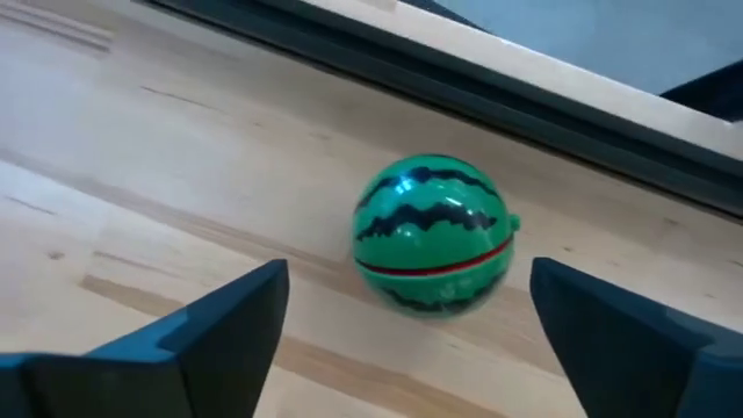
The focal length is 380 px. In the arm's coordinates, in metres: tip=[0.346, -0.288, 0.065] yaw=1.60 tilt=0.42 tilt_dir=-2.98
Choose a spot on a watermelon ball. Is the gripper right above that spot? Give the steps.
Watermelon ball: pixel (435, 233)
Going straight down, the gripper lands at: (412, 271)
Gap right in the image ≈ 0.007 m
Gap up in the image ≈ 0.012 m
Image right, in the arm's axes = (cos(yaw), sin(yaw)) = (cos(1.60), sin(1.60)) = (-0.029, 1.000)
Image up, in the arm's axes = (-sin(yaw), cos(yaw)) = (-1.000, -0.029)
Move = gap right * image right + gap up * image up = 0.007 * (-0.029, 1.000) + 0.012 * (-1.000, -0.029) = (-0.012, 0.007) m
Goal = tip + move = (0.346, -0.288) + (-0.012, 0.007) = (0.334, -0.281) m
Length of the move = sqrt((-0.012)^2 + 0.007^2) = 0.014 m
Lined up (within 0.02 m)? 0.014 < 0.02, so yes
